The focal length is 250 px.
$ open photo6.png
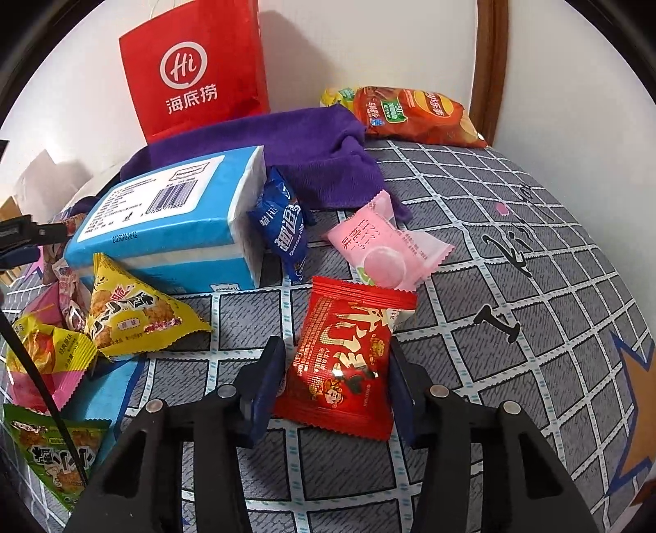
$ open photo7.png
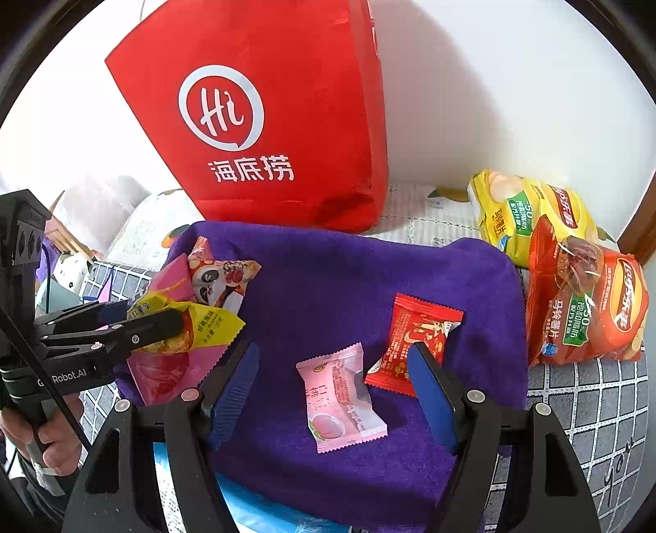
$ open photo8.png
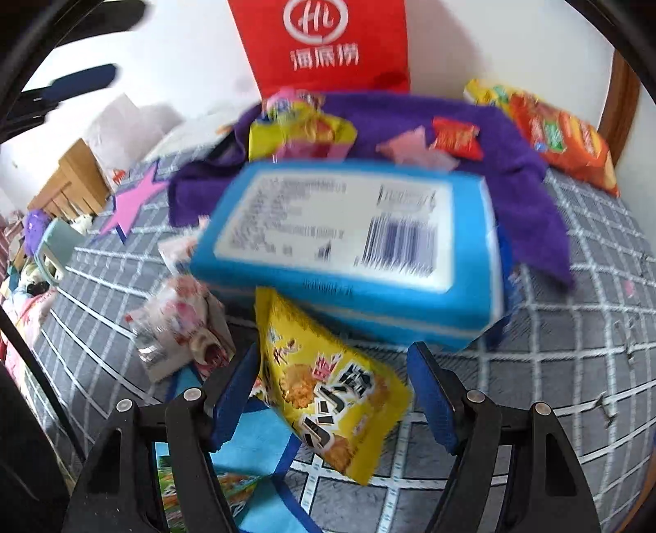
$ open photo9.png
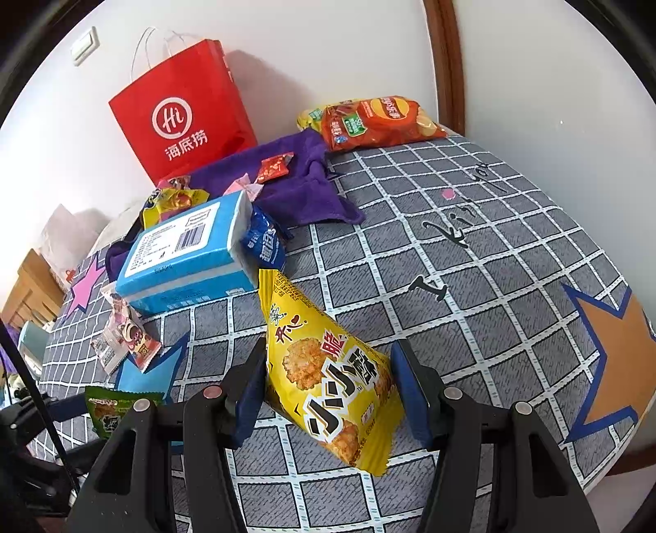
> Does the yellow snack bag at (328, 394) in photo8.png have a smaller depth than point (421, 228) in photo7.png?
yes
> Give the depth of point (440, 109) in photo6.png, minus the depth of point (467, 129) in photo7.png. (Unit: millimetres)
58 mm
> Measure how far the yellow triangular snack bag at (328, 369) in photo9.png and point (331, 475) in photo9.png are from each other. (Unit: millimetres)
about 88 mm
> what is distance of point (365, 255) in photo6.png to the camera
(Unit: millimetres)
about 138 mm
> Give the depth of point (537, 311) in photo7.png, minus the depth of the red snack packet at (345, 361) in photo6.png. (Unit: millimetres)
46 mm
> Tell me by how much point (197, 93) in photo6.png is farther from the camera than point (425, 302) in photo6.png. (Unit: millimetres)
about 134 mm
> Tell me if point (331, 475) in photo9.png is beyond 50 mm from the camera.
yes
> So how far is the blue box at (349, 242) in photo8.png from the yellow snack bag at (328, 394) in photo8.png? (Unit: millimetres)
about 64 mm
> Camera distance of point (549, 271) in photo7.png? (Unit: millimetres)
about 143 mm
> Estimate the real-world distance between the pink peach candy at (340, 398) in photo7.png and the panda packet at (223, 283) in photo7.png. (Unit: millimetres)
about 126 mm
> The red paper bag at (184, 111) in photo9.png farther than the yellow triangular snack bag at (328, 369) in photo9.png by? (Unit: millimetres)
about 232 mm
